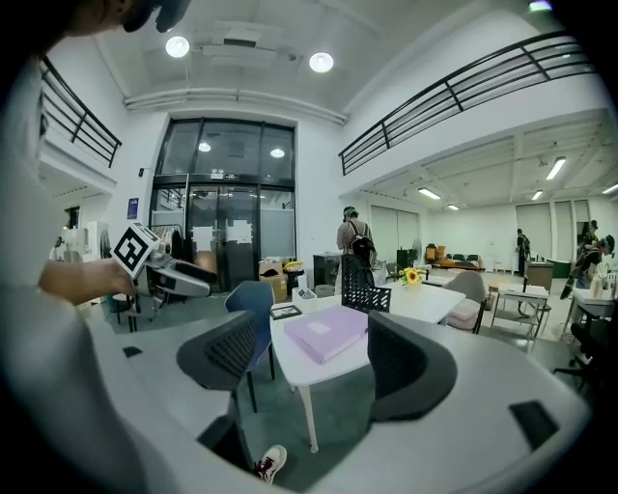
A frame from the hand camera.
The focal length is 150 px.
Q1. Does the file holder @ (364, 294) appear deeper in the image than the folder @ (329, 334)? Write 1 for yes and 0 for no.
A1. 1

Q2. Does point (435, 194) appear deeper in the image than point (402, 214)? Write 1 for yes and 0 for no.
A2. 0

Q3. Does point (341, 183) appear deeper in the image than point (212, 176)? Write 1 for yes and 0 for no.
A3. 1

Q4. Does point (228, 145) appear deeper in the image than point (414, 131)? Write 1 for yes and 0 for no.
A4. 1

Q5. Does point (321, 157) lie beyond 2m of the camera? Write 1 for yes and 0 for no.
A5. 1

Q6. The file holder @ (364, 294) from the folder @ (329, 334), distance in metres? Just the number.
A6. 0.30

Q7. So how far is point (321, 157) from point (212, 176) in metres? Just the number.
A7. 2.72

